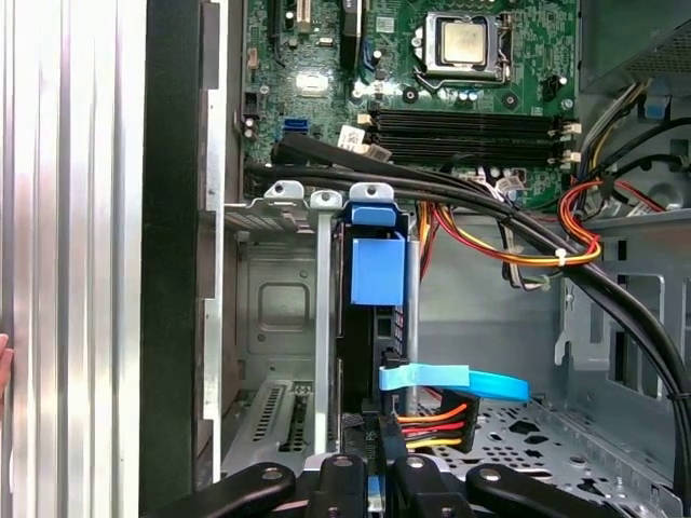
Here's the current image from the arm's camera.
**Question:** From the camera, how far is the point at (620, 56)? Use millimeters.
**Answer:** About 283 mm

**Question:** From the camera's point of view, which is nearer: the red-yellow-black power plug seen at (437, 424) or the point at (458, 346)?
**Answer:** The red-yellow-black power plug seen at (437, 424)

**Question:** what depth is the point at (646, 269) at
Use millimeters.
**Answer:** About 246 mm

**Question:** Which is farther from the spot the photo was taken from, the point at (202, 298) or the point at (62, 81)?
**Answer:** The point at (62, 81)

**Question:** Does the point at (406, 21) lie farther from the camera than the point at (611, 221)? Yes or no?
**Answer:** Yes

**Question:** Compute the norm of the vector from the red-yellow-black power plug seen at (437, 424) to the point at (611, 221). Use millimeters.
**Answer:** About 187 mm

